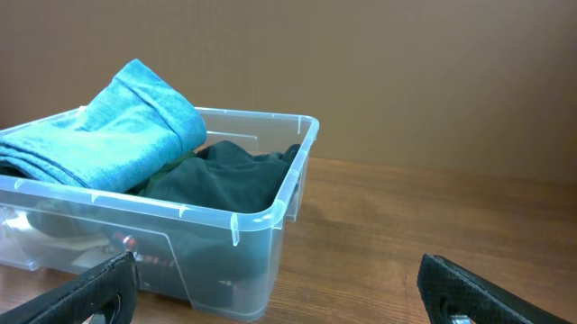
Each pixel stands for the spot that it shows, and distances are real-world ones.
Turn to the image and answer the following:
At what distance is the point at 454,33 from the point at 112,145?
0.551m

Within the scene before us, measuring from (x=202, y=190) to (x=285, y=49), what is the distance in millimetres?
367

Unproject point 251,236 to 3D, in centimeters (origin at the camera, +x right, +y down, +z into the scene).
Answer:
(-2.6, 5.6, 21.9)

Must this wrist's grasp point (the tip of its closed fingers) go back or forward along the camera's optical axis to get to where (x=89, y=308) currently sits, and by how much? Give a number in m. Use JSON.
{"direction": "back", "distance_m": 0.025}

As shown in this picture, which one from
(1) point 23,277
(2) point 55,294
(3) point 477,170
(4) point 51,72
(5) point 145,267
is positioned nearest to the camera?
(2) point 55,294

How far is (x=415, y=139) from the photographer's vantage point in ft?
1.910

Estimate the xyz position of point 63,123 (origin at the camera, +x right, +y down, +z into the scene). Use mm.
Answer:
(-305, -51, 397)

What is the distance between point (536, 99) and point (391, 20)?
0.944 ft

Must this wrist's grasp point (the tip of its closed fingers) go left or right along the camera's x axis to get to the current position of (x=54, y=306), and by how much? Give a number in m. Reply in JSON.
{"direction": "left", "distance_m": 0.047}

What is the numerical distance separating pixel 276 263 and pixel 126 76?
36.3 cm

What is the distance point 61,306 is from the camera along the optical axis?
0.199 ft

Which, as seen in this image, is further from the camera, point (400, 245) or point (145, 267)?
point (400, 245)

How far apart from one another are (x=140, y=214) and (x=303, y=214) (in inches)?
10.21

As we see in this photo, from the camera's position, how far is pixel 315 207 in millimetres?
464

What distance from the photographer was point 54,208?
0.257m

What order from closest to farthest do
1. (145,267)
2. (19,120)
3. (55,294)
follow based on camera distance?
(55,294)
(145,267)
(19,120)

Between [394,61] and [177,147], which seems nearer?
[177,147]

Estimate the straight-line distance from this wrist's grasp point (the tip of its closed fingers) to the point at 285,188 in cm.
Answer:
15.3

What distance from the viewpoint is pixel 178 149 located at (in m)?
0.391

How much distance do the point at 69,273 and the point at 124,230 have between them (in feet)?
0.475

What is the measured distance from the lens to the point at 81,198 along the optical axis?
23.2 centimetres

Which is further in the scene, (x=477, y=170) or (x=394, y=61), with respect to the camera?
(x=477, y=170)

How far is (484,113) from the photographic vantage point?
1.748 feet

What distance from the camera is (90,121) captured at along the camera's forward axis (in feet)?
1.341

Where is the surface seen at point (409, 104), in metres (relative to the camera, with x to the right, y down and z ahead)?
(0.237, -0.107, 0.557)

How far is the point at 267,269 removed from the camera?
0.255m

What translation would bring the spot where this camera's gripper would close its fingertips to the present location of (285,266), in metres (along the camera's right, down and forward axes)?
(0.000, 0.092, 0.253)
